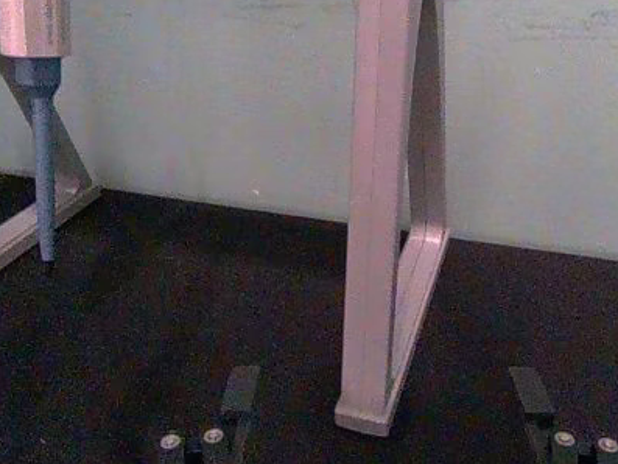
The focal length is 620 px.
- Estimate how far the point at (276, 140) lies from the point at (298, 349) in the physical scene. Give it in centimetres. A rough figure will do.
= 16
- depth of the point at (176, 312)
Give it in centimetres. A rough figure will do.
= 38
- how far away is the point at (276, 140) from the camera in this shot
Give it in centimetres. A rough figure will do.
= 44
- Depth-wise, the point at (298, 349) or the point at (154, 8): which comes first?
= point at (298, 349)
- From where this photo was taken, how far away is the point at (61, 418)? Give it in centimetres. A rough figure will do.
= 32
